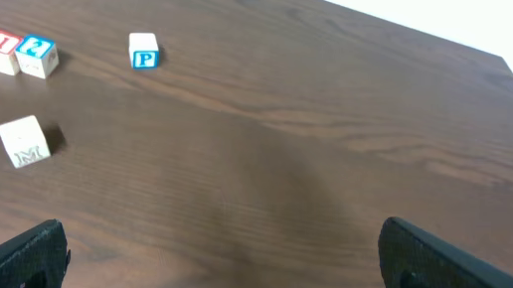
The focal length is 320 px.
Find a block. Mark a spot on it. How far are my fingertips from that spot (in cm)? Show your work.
Where the fingertips would meet: pixel (217, 244), depth ≈ 9.5 cm
Block: pixel (23, 137), depth ≈ 28.0 cm
Ahead = object depth - fingertip depth = 28.0 - 9.5 = 18.5 cm
Right of the fingertips ≈ -17.0 cm
Down from the fingertips ≈ -2.5 cm
Straight-line distance = √(ahead² + right² + down²) = √(18.5² + (-17.0)² + (-2.5)²) = 25.2 cm
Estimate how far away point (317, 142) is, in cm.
39.5
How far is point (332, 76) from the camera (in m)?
0.481
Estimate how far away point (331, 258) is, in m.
0.309
